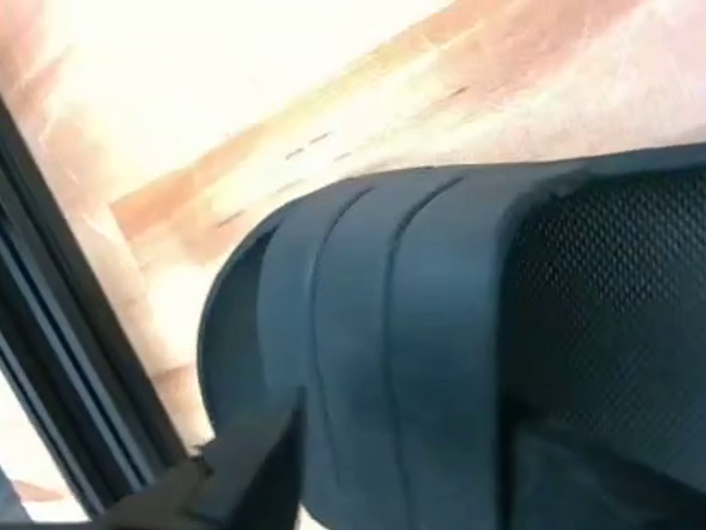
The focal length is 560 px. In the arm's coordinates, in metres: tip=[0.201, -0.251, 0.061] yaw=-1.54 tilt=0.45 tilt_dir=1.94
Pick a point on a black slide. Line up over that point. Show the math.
Black slide: pixel (477, 325)
Where the gripper would land: (394, 409)
Offset right in the image ≈ 0.015 m
Offset up in the image ≈ 0.023 m
Image right, in the arm's axes = (cos(yaw), sin(yaw)) = (cos(-1.54), sin(-1.54)) = (0.031, -1.000)
Image up, in the arm's axes = (-sin(yaw), cos(yaw)) = (1.000, 0.031)
Move = offset right * image right + offset up * image up = 0.015 * (0.031, -1.000) + 0.023 * (1.000, 0.031) = (0.023, -0.014) m
New position = tip + move = (0.201, -0.251) + (0.023, -0.014) = (0.224, -0.265) m
Distance to move = sqrt(0.023^2 + (-0.014)^2) = 0.027 m
Already lined up (within 0.02 m)? 0.027 >= 0.02, so no
